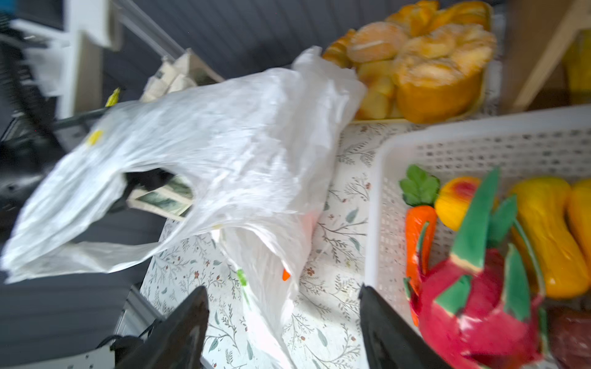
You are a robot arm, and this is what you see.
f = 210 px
Operator: Measuring the gap starting at the dragon fruit at (477, 310) and ending at the gripper, which direction would the ruler point, from the camera's view, left or right?
Robot: Left.
Operator: Of the left or right border of the picture, which does the dragon fruit at (477, 310) sit nearer to?
Robot: Right.
